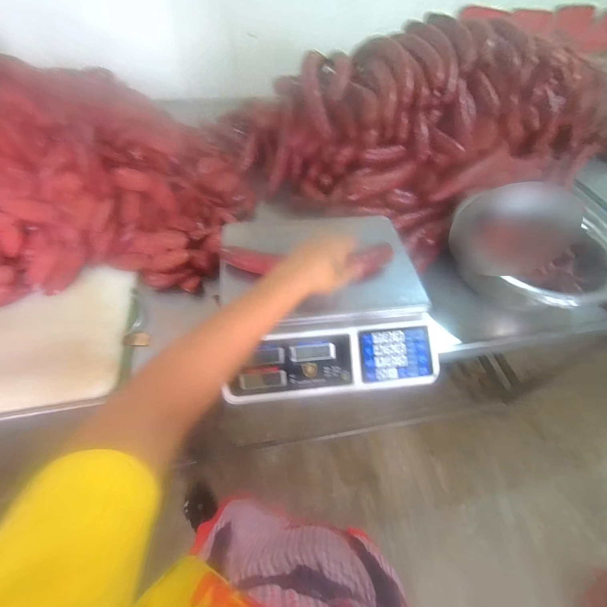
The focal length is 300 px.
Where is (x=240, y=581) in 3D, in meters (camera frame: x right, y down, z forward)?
(-0.067, 0.295, 0.317)

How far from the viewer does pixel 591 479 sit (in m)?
1.268

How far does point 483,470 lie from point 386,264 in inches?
49.04

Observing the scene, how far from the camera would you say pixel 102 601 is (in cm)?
14.3

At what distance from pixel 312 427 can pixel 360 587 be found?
950 millimetres

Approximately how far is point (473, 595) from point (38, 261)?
161.3 cm

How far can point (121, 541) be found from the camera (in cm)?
16.3

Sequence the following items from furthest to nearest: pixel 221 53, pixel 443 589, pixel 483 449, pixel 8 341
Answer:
pixel 221 53 → pixel 483 449 → pixel 443 589 → pixel 8 341

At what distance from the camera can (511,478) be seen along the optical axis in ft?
4.138

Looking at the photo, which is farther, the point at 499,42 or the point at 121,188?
the point at 499,42

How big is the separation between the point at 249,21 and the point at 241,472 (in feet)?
8.788

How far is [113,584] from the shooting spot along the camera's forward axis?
152 millimetres

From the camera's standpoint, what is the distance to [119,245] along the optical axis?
0.580 m

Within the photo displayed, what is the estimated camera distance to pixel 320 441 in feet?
3.993

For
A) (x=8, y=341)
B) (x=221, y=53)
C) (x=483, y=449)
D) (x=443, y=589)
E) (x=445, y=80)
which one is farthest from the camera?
(x=221, y=53)

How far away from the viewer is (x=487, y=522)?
117.3 centimetres

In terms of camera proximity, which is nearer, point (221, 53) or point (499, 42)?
point (499, 42)

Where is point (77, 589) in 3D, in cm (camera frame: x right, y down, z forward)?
(-10.4, 13.1, 13.7)

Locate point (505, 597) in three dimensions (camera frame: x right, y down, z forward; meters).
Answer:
(0.713, 1.037, 1.055)

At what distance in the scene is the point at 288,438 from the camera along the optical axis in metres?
1.216

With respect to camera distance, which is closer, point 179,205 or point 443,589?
point 179,205

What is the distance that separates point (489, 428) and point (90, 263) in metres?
1.566

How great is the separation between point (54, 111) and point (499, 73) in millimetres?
937
